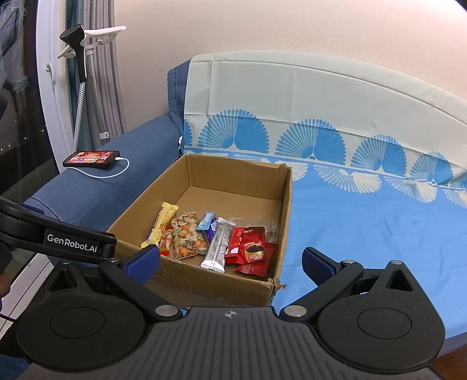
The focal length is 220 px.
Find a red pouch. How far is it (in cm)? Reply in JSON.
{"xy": [252, 247], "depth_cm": 38.5}
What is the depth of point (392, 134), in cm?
65.3
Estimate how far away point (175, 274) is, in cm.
28.6
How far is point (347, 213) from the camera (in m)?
0.546
